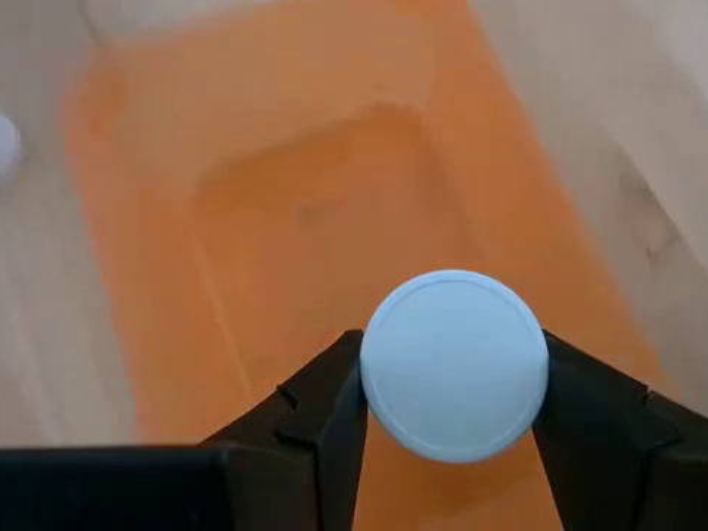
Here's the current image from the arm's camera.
(1) Between point [92, 505] and point [586, 506], which is further from where the shot was taken?
Solution: point [586, 506]
(2) Depth to point [109, 471], please. (Unit: centimetres) No need to be exact. Write numbers in words.
Solution: four centimetres
(3) Going by depth from the camera, is point [696, 25] the nearer one relative to point [540, 403]?
Solution: no
